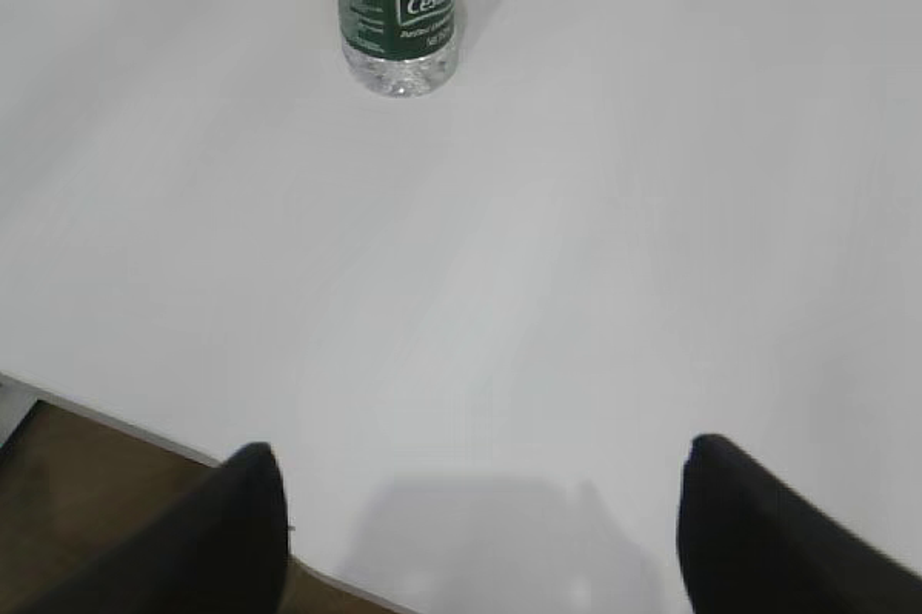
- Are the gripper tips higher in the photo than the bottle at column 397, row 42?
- No.
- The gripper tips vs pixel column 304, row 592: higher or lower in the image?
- Higher.
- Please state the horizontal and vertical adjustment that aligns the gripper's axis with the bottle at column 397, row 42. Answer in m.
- Left by 0.037 m, then up by 0.054 m.
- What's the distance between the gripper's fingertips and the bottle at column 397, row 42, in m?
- 0.292 m.
